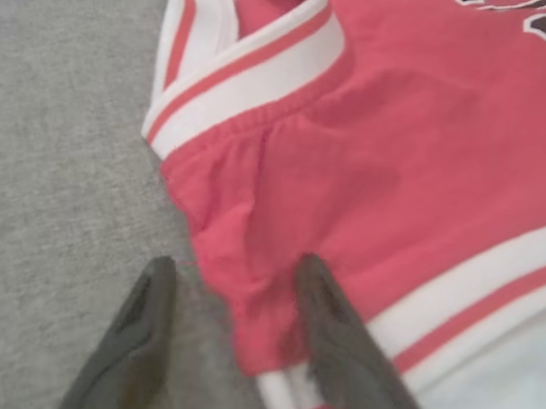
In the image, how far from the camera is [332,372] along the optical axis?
0.081 meters

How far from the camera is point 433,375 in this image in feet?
0.294

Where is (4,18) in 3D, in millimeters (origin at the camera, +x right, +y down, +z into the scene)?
(-91, -64, 143)

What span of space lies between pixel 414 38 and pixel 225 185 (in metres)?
0.095

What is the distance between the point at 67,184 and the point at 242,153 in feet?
0.148

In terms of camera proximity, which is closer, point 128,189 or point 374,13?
point 128,189

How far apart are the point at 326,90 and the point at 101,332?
0.283ft

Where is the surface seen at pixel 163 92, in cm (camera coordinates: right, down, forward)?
(-2.9, -3.0, 11.7)

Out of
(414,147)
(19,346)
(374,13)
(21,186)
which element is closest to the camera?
(19,346)

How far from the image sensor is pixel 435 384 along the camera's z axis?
0.090 metres

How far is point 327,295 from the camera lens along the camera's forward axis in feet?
0.303

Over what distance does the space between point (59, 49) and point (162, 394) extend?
11.2 centimetres

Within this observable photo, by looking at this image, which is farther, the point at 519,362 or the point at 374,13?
the point at 374,13

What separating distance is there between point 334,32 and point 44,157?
91 millimetres

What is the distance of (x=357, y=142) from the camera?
0.406 feet

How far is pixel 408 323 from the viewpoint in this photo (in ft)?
0.316

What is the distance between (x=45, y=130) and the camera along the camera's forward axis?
0.116 meters

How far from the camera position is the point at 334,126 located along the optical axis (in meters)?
0.123

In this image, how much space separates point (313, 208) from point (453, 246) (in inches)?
1.38

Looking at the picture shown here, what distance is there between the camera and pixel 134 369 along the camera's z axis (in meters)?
0.072

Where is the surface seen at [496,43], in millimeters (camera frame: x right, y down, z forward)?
(77, -56, 160)

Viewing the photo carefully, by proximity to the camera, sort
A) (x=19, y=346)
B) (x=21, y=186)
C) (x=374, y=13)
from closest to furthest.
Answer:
(x=19, y=346) < (x=21, y=186) < (x=374, y=13)
